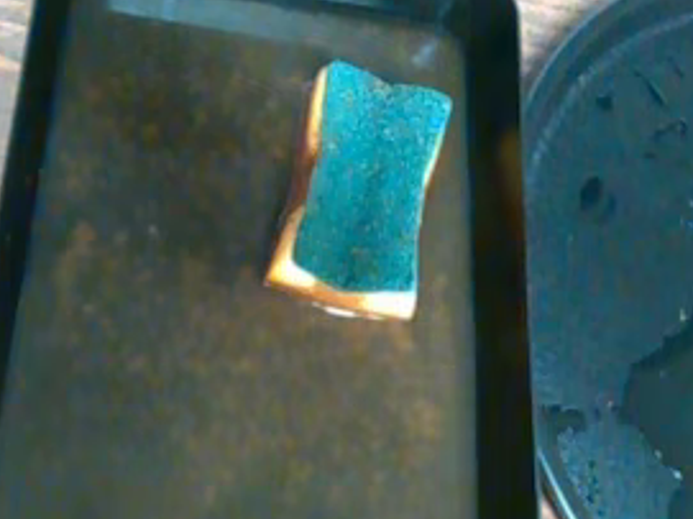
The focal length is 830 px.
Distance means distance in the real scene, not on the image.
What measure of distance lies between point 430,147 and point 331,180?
0.141 ft

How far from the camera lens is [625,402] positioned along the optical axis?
0.341 meters

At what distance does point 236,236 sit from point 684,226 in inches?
7.89

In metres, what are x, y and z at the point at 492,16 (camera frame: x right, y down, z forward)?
(0.060, -0.101, 0.356)

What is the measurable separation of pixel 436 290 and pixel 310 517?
0.102 metres

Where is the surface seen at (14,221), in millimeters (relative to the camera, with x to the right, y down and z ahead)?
(-115, -13, 279)

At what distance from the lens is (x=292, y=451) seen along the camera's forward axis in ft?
0.970

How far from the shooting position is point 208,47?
1.128 feet

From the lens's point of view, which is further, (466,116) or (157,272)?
(466,116)

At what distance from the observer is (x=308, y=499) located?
0.291 m

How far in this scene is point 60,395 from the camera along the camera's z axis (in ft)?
0.916

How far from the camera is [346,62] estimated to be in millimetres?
360

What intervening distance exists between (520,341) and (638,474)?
3.10 inches

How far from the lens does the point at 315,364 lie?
0.309 m

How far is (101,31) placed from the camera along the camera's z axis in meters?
0.332

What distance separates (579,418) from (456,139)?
0.125 m

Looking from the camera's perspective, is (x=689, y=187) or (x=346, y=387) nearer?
(x=346, y=387)

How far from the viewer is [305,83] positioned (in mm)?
351

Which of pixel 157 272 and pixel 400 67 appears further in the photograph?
pixel 400 67

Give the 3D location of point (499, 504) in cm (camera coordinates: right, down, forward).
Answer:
(5.4, 8.7, 29.6)
